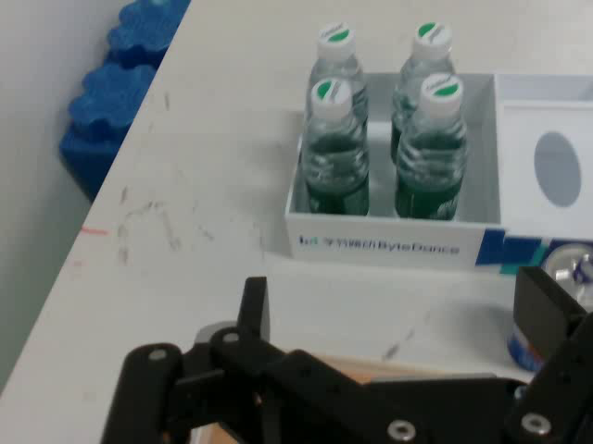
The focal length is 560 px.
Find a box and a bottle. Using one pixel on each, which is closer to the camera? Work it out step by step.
Box: at (525, 198), depth: about 49.8 cm
Bottle: at (433, 142), depth: about 45.1 cm
Compare the depths: 45.1 < 49.8
Closer: bottle
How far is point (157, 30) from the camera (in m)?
0.86
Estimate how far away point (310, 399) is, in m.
0.10
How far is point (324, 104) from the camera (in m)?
0.43
